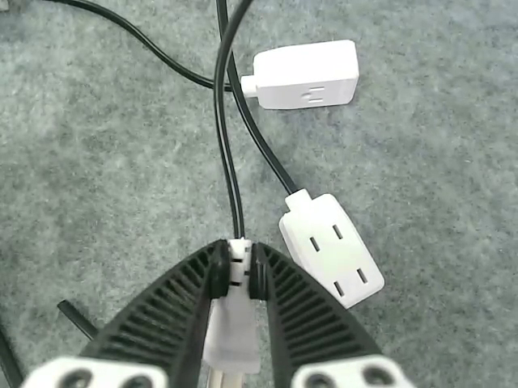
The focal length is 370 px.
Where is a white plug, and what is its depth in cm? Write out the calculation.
Pixel: (324, 242)
Endpoints: (295, 193), (357, 302)
Apparent size = sqrt((357 - 295)^2 + (302 - 193)^2) = 125 px
Real size ≈ 5.6 cm
Depth = focal length * real size / apparent size = 370 * 5.6 / 125 = 16.6 cm
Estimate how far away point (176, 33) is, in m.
0.21
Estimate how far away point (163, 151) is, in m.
0.19
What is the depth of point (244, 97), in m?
0.20
